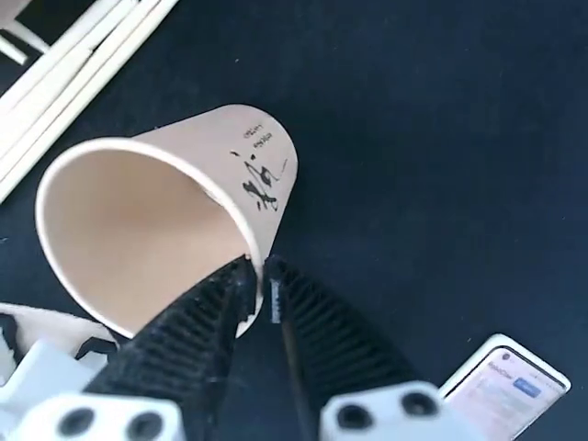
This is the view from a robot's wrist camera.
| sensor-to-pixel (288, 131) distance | 20.7 cm. |
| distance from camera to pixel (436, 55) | 20.3 cm. |
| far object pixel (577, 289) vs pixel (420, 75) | Pixel (577, 289). |
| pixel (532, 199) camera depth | 23.4 cm. |
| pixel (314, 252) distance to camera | 23.1 cm. |
